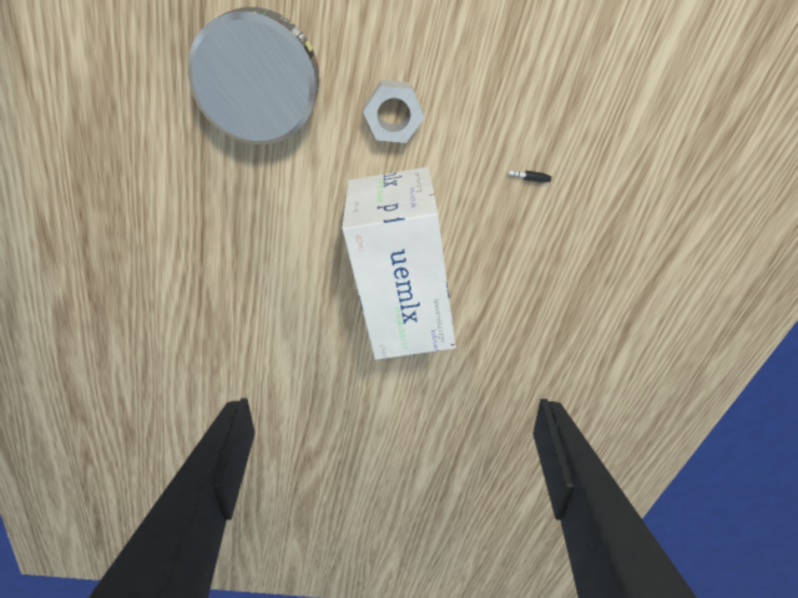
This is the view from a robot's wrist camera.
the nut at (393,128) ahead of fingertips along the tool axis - 0.304 m
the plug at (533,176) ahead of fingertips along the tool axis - 0.311 m
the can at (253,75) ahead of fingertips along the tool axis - 0.281 m
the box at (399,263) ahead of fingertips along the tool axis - 0.229 m
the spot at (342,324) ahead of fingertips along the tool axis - 0.313 m
